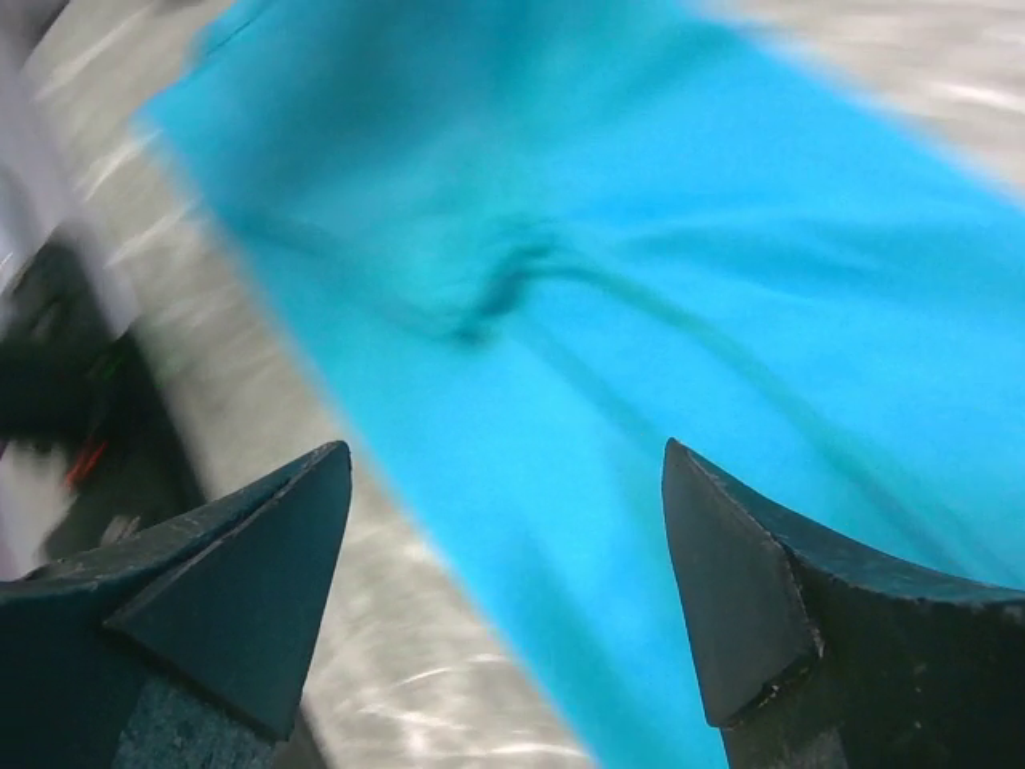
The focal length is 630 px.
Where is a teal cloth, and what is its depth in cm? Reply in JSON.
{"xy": [556, 236], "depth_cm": 25.5}
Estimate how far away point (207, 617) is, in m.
0.084
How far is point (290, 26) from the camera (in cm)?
32.3
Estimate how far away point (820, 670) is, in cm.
6.8
